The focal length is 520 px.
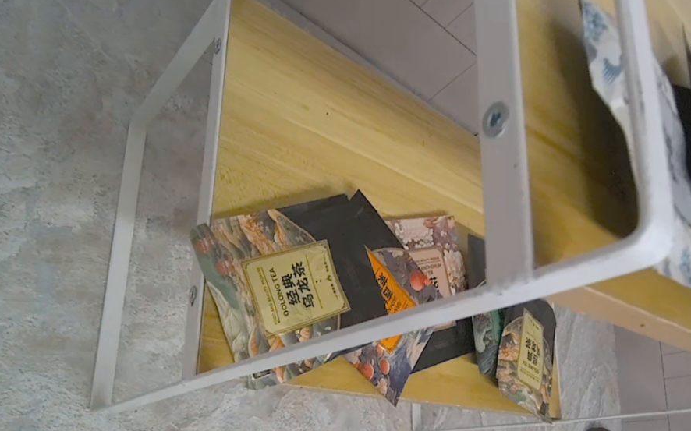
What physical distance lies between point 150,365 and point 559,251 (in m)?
0.331

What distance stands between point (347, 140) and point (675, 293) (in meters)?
0.210

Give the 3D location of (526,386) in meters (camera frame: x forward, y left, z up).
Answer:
(0.342, -0.128, -0.113)

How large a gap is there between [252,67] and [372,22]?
33.3 cm

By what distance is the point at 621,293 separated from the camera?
4.79 inches

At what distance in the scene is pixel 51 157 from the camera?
0.384m

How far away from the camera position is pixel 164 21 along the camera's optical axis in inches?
18.55

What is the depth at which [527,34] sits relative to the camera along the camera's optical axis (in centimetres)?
12.6

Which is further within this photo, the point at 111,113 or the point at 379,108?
the point at 111,113

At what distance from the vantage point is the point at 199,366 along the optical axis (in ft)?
0.752

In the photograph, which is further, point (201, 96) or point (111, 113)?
point (201, 96)

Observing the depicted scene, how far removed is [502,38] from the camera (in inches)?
4.91

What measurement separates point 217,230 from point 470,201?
19.1 centimetres

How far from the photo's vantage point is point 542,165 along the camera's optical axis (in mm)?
114

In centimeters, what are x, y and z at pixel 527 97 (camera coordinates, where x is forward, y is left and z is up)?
(11.7, -4.1, 2.4)

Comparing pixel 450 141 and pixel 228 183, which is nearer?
pixel 228 183

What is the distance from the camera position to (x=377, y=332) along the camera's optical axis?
0.143 m

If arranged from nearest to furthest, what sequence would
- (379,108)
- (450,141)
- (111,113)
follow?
(379,108)
(450,141)
(111,113)

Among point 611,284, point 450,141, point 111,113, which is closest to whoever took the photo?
point 611,284

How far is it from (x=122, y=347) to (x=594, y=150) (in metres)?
0.331

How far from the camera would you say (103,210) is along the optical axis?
39.2 cm

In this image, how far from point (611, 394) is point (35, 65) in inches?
30.18

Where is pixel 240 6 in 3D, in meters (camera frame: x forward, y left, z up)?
(0.304, 0.052, 0.098)
